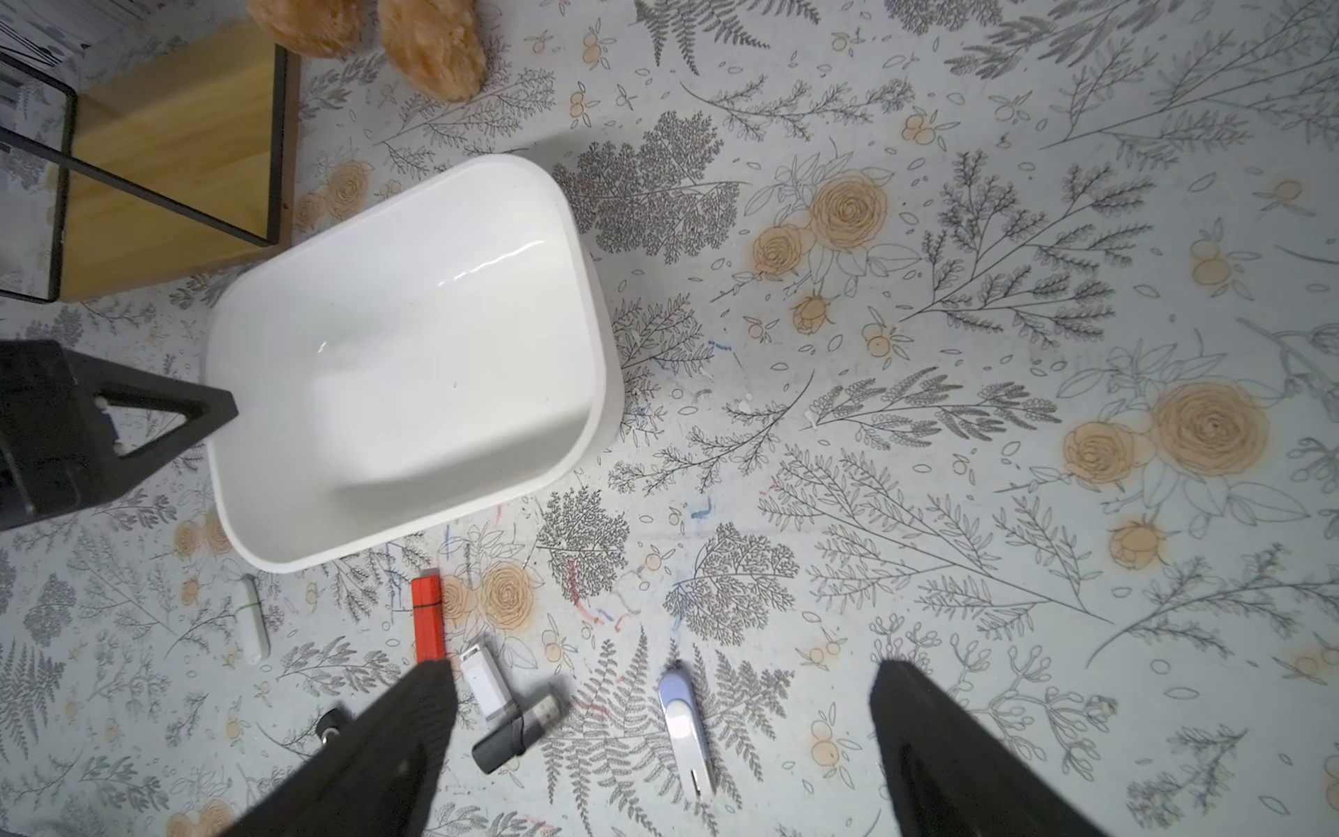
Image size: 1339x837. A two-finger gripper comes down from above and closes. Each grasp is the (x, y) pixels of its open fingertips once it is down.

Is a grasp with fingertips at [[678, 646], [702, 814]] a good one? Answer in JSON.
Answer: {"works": true}

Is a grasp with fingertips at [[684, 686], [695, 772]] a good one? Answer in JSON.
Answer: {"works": false, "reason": "too_narrow"}

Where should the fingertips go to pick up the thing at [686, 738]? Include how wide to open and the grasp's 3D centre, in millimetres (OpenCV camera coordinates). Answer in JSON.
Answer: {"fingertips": [[653, 734], [723, 722]], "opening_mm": 40, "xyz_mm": [14, 156, 253]}

